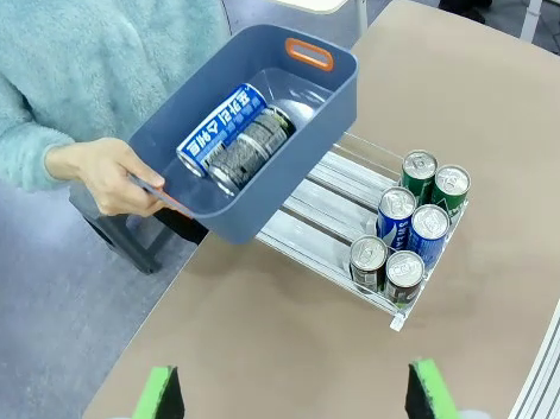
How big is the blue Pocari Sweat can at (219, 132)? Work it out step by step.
True size ≈ 14.2 cm
Edge pixels: (186, 166), (259, 93)
Size in pixels = √((259 - 186)² + (166 - 93)²) = 103 px
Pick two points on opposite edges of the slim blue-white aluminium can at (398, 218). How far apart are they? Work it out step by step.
True size ≈ 4.6 cm
Edge pixels: (378, 214), (410, 221)
Size in pixels = √((410 - 378)² + (221 - 214)²) = 33 px
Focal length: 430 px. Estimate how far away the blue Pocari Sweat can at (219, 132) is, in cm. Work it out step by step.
Depth = focal length × true size / size in pixels = 430 × 14.2 / 103 = 59.3 cm
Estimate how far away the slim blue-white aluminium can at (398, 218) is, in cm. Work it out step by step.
Depth = focal length × true size / size in pixels = 430 × 4.6 / 33 = 59.9 cm
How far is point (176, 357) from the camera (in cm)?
67.7
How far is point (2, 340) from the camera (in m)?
1.742
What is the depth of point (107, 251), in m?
1.860
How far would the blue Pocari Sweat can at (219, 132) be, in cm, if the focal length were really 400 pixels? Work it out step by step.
Depth = focal length × true size / size in pixels = 400 × 14.2 / 103 = 55.1 cm
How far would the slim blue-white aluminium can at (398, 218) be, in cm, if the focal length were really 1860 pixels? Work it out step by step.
Depth = focal length × true size / size in pixels = 1860 × 4.6 / 33 = 259.3 cm
